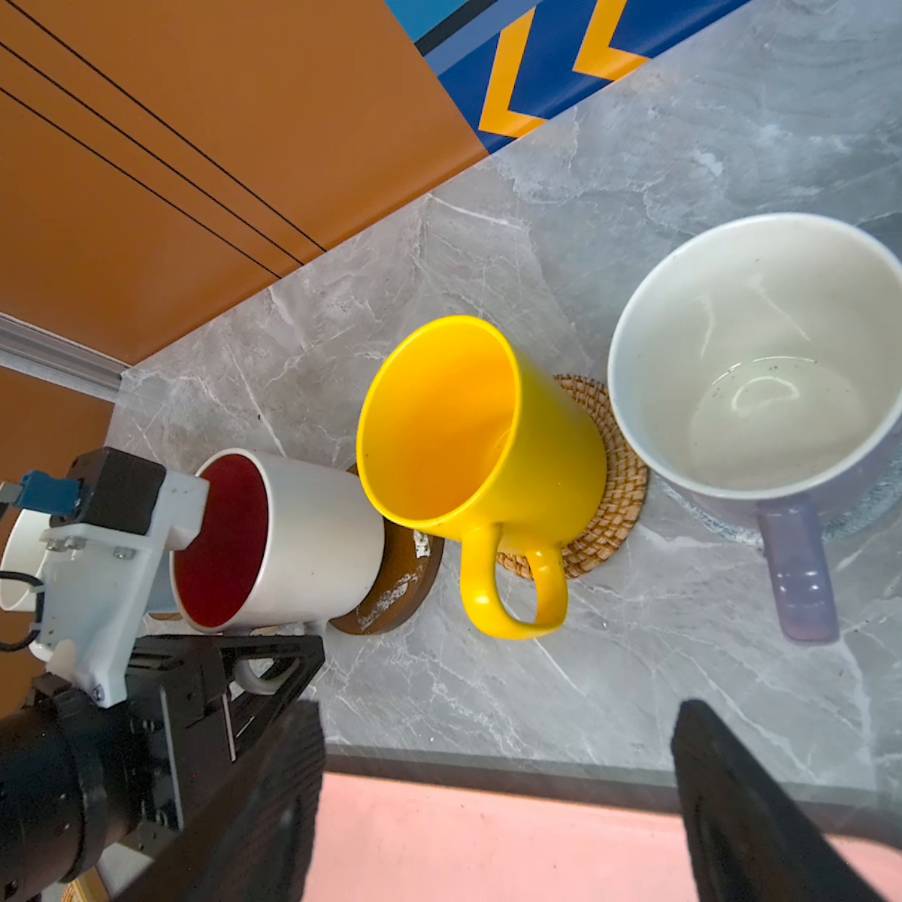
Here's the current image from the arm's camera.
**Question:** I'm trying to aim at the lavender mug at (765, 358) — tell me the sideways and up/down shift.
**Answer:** Right by 12.0 centimetres, up by 1.4 centimetres

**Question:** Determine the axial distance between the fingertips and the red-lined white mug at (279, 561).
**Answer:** Approx. 12.8 centimetres

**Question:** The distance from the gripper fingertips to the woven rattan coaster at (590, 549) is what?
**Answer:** Approx. 16.3 centimetres

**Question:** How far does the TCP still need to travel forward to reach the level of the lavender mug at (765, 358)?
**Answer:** Approx. 15.6 centimetres

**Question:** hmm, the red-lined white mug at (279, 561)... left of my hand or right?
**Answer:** Left

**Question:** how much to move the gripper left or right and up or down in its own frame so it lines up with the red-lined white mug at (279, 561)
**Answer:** Left by 10.4 centimetres, down by 6.9 centimetres

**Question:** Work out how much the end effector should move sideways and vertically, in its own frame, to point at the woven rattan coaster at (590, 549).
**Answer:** Right by 4.5 centimetres, down by 7.3 centimetres

